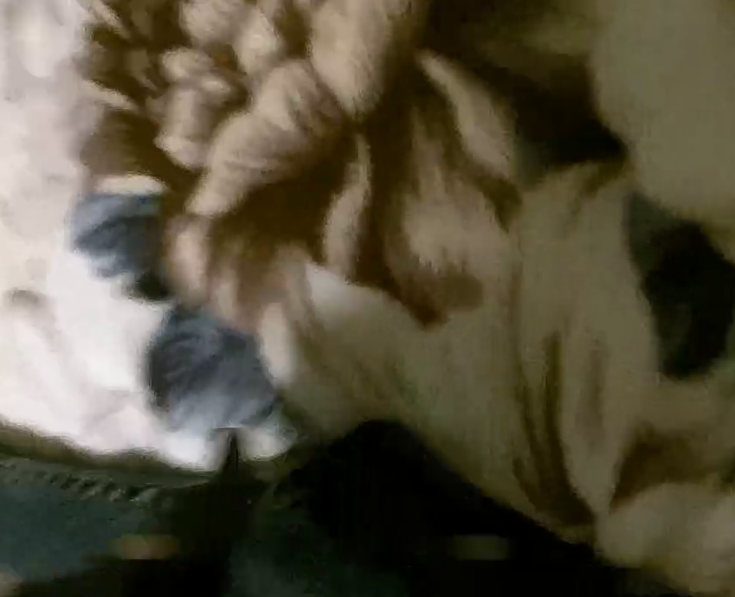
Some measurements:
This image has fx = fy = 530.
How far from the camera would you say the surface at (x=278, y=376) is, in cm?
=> 14.5 cm
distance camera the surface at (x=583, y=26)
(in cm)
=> 9.8 cm
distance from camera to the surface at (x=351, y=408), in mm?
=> 141 mm
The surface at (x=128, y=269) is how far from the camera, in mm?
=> 157 mm
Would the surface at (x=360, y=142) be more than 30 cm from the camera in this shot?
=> nope
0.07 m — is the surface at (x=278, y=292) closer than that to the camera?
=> nope
